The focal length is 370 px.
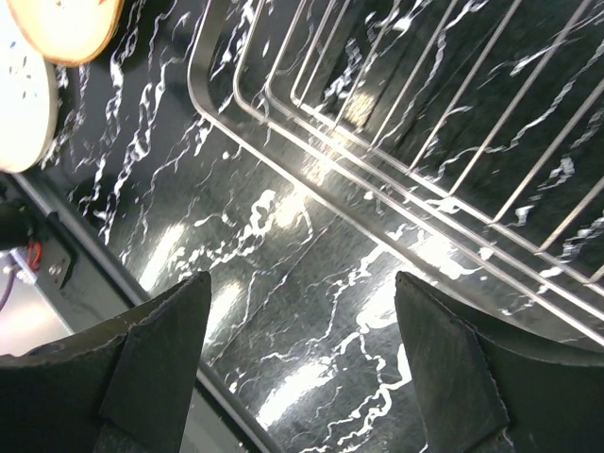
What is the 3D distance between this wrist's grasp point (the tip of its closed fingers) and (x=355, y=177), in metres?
0.150

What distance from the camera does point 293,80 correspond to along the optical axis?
0.944 feet

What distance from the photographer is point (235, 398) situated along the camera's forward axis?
1.279 ft

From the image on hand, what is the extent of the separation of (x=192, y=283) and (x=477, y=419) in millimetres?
92

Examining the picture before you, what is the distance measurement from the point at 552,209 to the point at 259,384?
11.72 inches

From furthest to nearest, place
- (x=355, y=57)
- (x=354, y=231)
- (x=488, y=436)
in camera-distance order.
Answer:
(x=354, y=231) → (x=355, y=57) → (x=488, y=436)

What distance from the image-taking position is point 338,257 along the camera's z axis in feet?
0.988

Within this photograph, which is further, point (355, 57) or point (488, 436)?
point (355, 57)

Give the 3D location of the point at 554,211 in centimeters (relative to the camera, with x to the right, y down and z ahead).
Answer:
(15.4, -1.2, 22.7)

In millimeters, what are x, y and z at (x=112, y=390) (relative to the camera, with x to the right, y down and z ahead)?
(-39, 32, 74)

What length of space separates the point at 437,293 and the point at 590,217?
0.552ft

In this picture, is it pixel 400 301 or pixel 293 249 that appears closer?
pixel 400 301

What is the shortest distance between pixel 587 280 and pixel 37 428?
0.901 feet

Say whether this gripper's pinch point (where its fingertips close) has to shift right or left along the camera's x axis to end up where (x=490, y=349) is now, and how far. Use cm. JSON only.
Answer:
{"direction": "right", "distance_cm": 3.8}

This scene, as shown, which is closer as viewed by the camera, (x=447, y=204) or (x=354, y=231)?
(x=447, y=204)

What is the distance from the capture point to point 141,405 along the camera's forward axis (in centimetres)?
8.6

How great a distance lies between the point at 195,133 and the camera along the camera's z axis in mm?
342

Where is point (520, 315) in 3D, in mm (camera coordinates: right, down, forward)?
(145, 58, 248)

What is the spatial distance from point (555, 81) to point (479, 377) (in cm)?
21.2

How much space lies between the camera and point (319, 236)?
30.5cm

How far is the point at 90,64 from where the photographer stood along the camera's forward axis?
15.28 inches

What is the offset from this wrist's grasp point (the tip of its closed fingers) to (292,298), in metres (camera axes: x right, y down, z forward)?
(-0.010, 0.041, 0.181)

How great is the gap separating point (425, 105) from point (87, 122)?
0.364m

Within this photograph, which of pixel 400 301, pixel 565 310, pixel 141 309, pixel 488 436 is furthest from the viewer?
pixel 565 310

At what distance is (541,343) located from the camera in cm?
7.6

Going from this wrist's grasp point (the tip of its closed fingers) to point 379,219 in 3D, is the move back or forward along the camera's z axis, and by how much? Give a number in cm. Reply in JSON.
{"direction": "forward", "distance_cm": 13.0}

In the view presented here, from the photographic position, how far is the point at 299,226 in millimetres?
312
